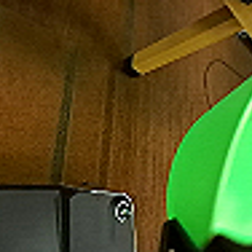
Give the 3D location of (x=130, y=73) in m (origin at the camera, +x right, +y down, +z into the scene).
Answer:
(0.022, -0.268, 1.248)

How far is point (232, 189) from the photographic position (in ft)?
0.563

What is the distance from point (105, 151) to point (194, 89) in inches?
34.88

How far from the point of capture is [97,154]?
42.42 inches

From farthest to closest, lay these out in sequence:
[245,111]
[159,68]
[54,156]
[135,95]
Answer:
[159,68] > [135,95] > [54,156] > [245,111]

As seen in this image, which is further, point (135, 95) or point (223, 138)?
point (135, 95)

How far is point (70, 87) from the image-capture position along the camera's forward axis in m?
1.030

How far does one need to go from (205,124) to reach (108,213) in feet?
2.089

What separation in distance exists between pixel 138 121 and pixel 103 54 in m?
0.376

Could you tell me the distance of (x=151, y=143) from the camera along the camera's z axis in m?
1.321

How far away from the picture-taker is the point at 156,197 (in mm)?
1291

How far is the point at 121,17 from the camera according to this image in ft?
4.252

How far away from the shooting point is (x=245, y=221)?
171mm

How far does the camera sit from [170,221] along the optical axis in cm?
12.8

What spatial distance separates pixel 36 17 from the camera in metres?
0.969

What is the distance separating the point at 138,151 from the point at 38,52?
2.105 feet

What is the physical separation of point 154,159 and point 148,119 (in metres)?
0.221

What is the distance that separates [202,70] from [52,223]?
5.043 feet

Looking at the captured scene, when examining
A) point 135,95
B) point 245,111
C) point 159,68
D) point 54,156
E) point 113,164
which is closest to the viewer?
point 245,111

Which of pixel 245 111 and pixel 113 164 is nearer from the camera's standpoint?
pixel 245 111

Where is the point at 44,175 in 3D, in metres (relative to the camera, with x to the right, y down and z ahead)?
(-0.297, 0.181, 0.907)

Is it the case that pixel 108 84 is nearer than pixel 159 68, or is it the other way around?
pixel 108 84

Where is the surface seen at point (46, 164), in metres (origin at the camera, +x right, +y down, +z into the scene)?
(-0.291, 0.144, 0.918)
